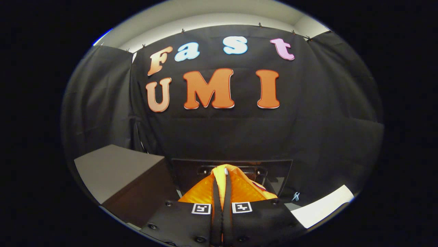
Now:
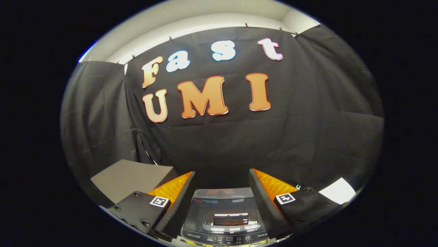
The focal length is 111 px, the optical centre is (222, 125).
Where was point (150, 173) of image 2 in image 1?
[138, 161]
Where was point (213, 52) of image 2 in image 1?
[225, 45]
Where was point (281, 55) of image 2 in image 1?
[292, 56]
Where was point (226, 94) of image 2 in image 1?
[234, 88]
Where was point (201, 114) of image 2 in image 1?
[205, 106]
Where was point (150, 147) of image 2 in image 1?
[146, 138]
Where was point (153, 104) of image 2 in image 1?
[156, 92]
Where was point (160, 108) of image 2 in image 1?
[163, 97]
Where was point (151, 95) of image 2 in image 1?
[155, 83]
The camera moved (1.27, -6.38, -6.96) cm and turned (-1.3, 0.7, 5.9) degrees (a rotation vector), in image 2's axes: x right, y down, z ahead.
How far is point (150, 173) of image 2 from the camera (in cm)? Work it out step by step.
In image 1: (138, 161)
Lens distortion: too large to triangulate
Depth ≈ 34.5 cm
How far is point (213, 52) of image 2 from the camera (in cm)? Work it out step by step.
In image 1: (225, 45)
Lens distortion: too large to triangulate
Depth ≈ 73.8 cm
